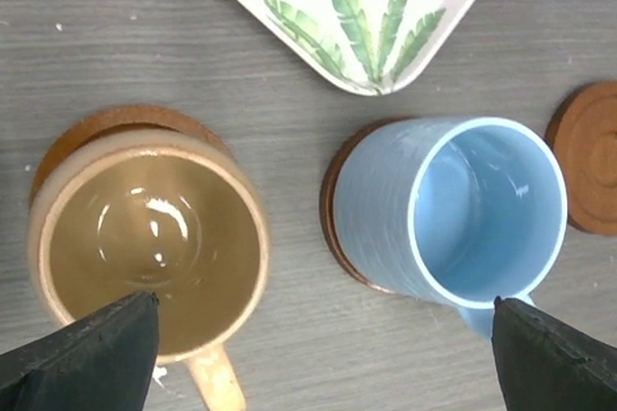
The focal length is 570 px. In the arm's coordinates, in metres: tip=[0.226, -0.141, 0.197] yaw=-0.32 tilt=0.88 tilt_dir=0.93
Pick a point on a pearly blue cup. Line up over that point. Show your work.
Pearly blue cup: at (450, 209)
Going straight down, the gripper lands at: (248, 268)
Gap right in the image ≈ 0.145 m
Gap up in the image ≈ 0.025 m
Image right, in the arm's axes = (cos(yaw), sin(yaw)) = (cos(-0.32), sin(-0.32)) = (0.949, -0.315)
Image up, in the arm's axes = (-sin(yaw), cos(yaw)) = (0.315, 0.949)
Move = gap right × image right + gap up × image up = 0.145 × (0.949, -0.315) + 0.025 × (0.315, 0.949) = (0.145, -0.022) m
Goal = tip + move = (0.226, -0.141) + (0.145, -0.022) = (0.371, -0.163) m
Distance to move = √(0.145² + (-0.022)²) = 0.147 m
Lined up already (within 0.02 m)? 0.147 ≥ 0.02, so no
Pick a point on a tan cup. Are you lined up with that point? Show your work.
Tan cup: at (146, 216)
Going straight down, the gripper lands at: (248, 268)
Gap right in the image ≈ -0.038 m
Gap up in the image ≈ 0.021 m
Image right, in the arm's axes = (cos(yaw), sin(yaw)) = (cos(-0.32), sin(-0.32)) = (0.949, -0.315)
Image up, in the arm's axes = (-sin(yaw), cos(yaw)) = (0.315, 0.949)
Move = gap right × image right + gap up × image up = -0.038 × (0.949, -0.315) + 0.021 × (0.315, 0.949) = (-0.029, 0.032) m
Goal = tip + move = (0.226, -0.141) + (-0.029, 0.032) = (0.197, -0.109) m
Distance to move = √((-0.029)² + 0.032²) = 0.043 m
Lined up (within 0.02 m)? 0.043 ≥ 0.02, so no
